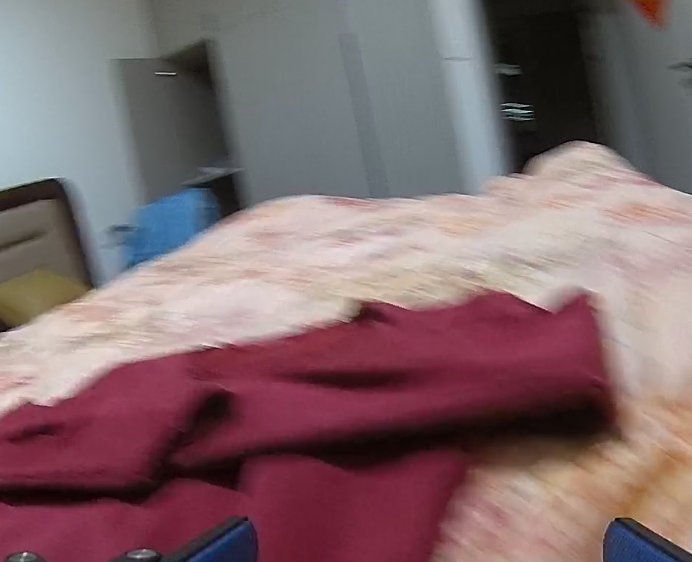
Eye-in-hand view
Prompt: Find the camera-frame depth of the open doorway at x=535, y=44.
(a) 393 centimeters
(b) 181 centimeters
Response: (a)

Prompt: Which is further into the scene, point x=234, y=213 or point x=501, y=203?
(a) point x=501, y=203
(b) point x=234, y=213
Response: (b)

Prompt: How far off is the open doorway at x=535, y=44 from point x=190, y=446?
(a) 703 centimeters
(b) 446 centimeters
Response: (b)

